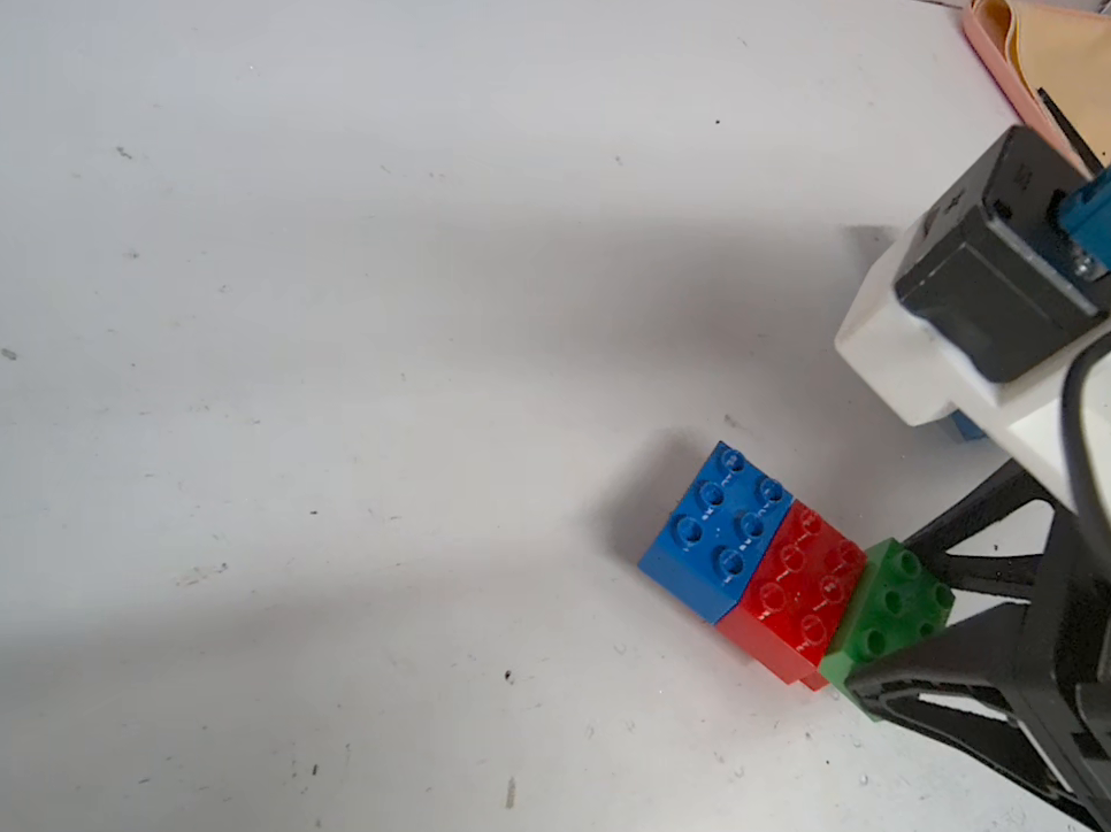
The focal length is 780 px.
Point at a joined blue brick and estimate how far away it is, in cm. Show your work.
Pixel: (709, 547)
Edge pixels: (677, 598), (762, 471)
Size in the image = sqrt((762 - 677)^2 + (598 - 471)^2) = 153 px
Physical size ≈ 5.1 cm
Distance from the camera = focal length * physical size / size in the image = 780 * 5.1 / 153 = 26.0 cm
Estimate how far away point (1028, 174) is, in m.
0.145
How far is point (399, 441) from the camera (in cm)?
26.5
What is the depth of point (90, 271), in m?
0.250
